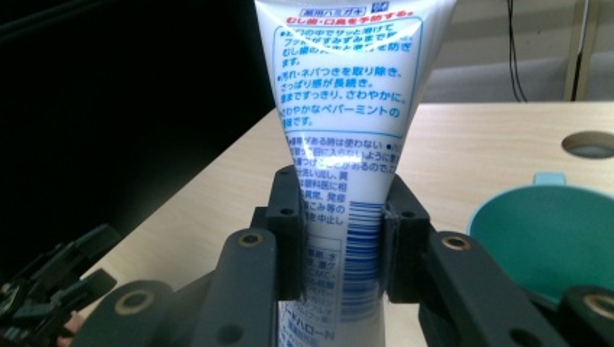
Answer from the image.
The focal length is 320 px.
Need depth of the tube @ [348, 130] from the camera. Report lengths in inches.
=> roughly 2.8 inches
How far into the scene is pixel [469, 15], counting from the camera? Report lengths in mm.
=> roughly 1201 millimetres
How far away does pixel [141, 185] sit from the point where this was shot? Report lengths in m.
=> roughly 1.211 metres
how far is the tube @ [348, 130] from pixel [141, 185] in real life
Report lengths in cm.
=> roughly 131.2 centimetres
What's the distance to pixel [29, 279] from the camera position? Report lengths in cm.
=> roughly 31.8 centimetres
